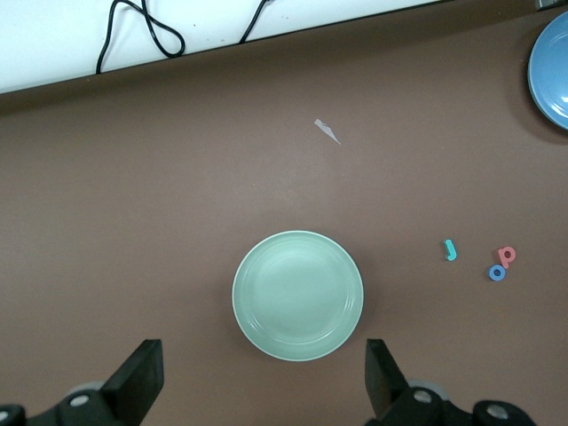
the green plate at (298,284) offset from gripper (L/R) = 0.028 metres right
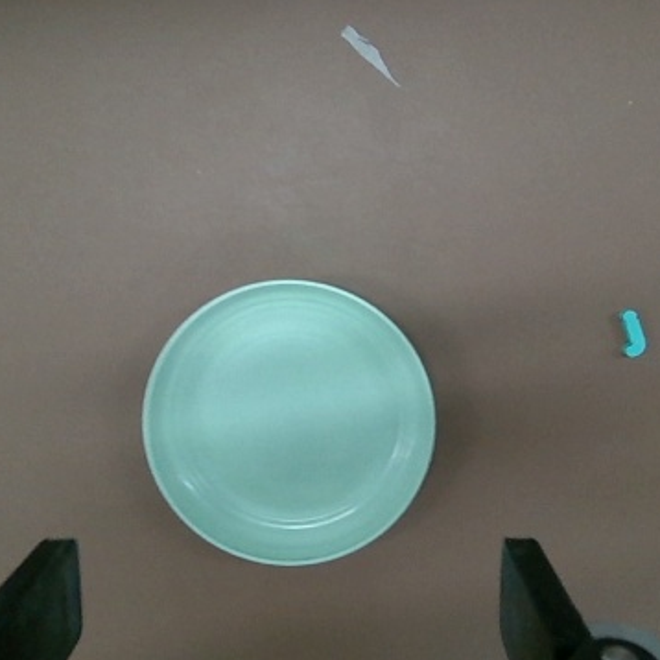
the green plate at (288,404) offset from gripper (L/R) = 0.025 metres left
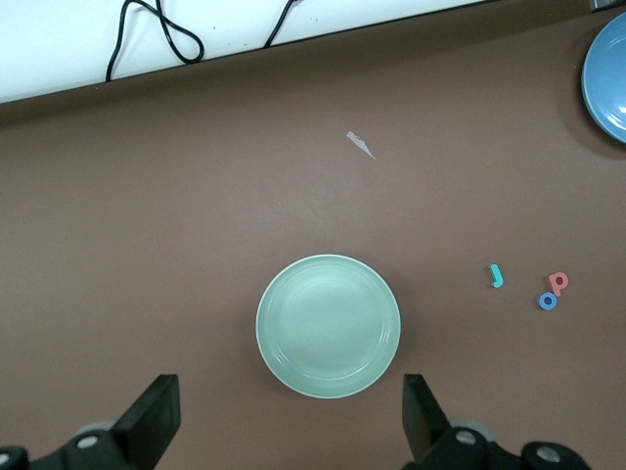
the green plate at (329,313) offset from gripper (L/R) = 0.028 metres right
